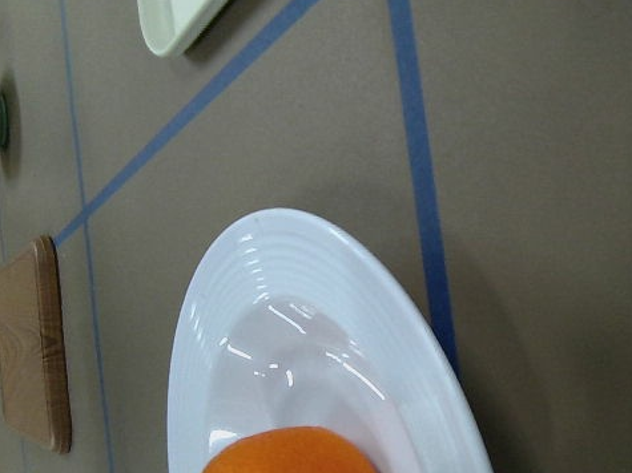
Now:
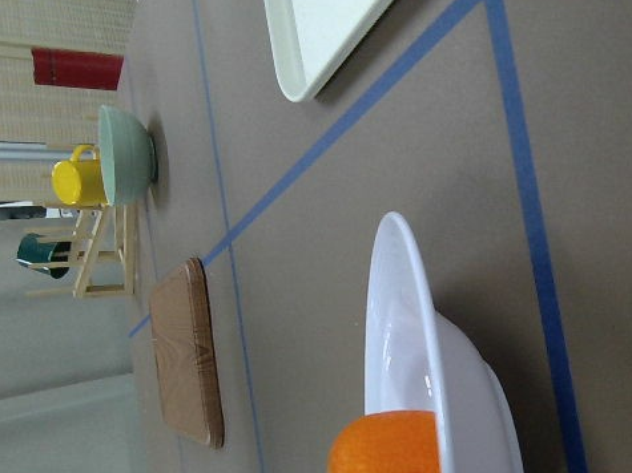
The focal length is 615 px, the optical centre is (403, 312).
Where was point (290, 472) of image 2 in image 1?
out of view
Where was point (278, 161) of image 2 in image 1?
[142, 126]
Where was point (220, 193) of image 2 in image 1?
[76, 162]
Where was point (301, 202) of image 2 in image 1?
[166, 174]
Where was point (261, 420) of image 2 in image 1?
[113, 423]
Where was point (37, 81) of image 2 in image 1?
out of view
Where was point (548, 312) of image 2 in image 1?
[438, 308]
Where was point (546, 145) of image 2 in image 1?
[443, 115]
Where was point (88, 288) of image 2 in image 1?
out of view
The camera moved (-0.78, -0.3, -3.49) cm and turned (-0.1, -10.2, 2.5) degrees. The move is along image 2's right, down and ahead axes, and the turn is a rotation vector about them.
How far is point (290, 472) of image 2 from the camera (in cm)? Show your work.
Same point in image 1: out of view, so can't triangulate
Depth ~ 50.2 cm
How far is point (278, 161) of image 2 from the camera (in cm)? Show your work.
Same point in image 1: (142, 126)
Lens distortion: small
Corrected for the turn = (142, 126) rotated by (0.1, 10.2, -2.5) degrees = (256, 144)
Disparity in x = 256 - 278 = -22 px
Pixels from centre = 256 - 403 = -147 px
Depth = (focal length * move right - pixels from centre * move ahead) / disparity = (615 * (-0.78) - (-147) * (-3.49)) / (-22) = (-479.7 - 513.03) / (-22) = -992.73 / (-22) = 45.1 cm
